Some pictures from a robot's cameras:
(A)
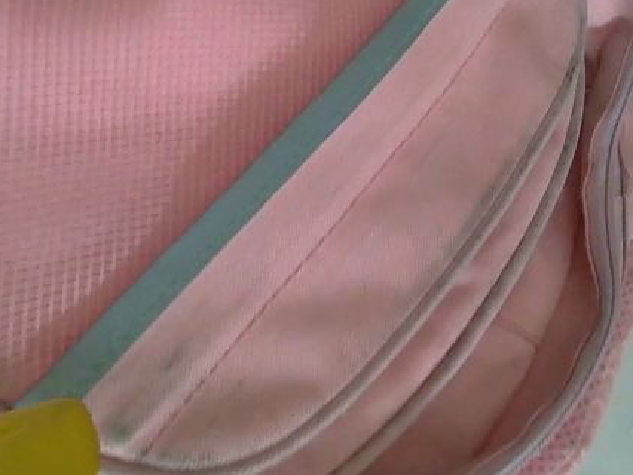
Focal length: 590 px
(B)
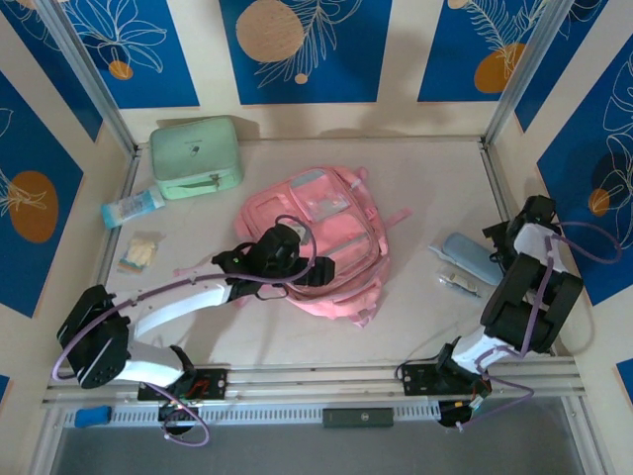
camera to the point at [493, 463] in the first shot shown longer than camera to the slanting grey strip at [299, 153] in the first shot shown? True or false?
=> true
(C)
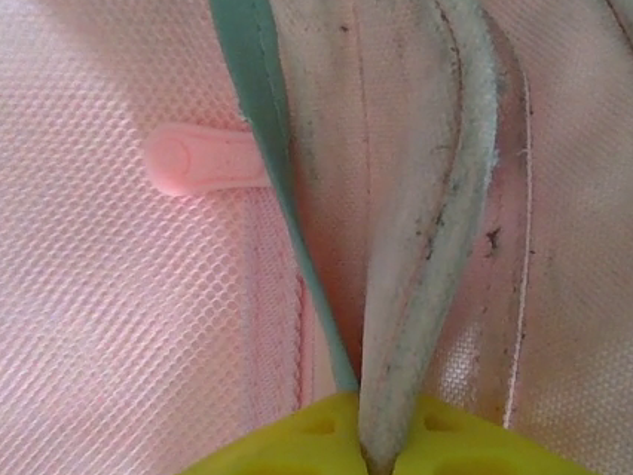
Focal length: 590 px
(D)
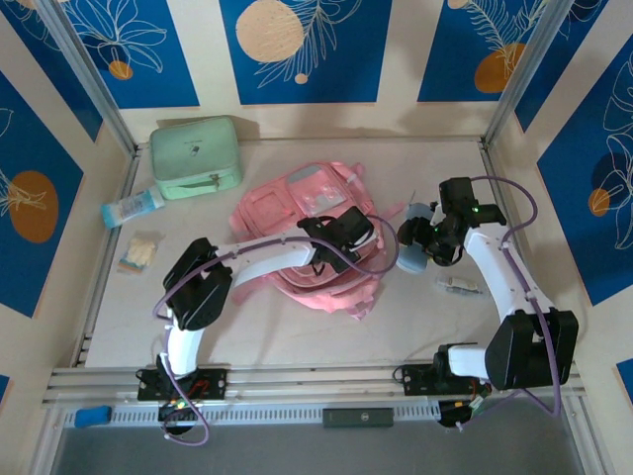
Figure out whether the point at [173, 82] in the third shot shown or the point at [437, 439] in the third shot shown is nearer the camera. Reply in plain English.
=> Pretty sure it's the point at [437, 439] in the third shot shown.
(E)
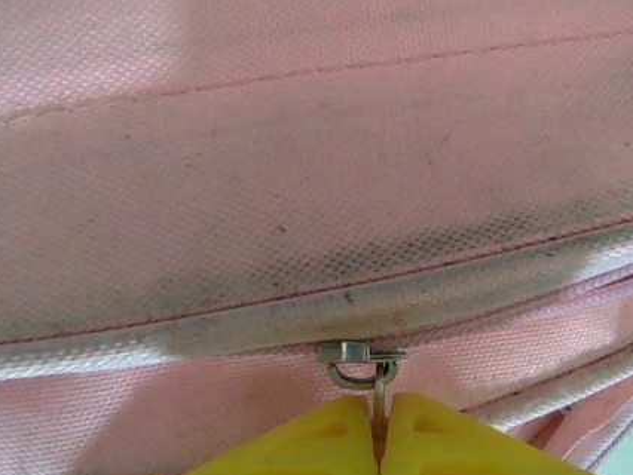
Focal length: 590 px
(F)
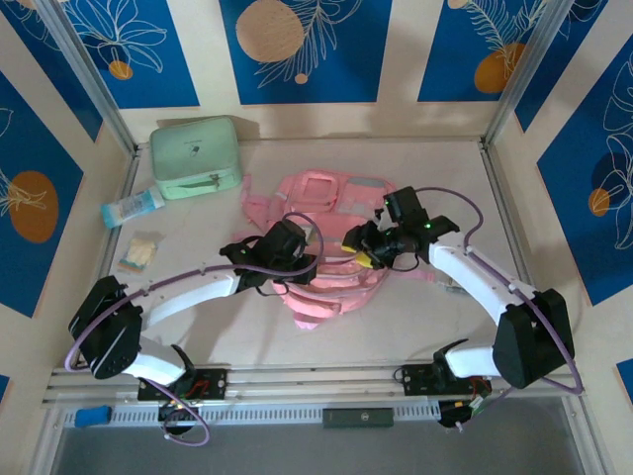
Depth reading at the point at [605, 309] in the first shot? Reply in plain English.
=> Around 18.1 cm.
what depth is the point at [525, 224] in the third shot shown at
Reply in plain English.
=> It's about 9.8 cm away.
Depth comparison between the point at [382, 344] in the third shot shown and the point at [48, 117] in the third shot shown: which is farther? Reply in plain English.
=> The point at [48, 117] in the third shot shown, I'd say.
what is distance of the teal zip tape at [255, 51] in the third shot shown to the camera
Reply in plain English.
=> It's roughly 10.5 cm from the lens.
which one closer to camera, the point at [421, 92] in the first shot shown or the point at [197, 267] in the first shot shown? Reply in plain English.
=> The point at [197, 267] in the first shot shown is closer.
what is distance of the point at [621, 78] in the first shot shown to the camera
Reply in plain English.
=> Its depth is about 20.7 cm.
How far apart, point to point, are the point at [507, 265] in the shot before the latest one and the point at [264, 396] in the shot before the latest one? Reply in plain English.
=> About 4.6 cm.
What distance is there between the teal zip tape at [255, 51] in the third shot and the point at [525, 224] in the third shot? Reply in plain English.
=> Straight line: 5.7 cm.
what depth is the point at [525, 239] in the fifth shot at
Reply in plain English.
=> That's 9.1 cm.
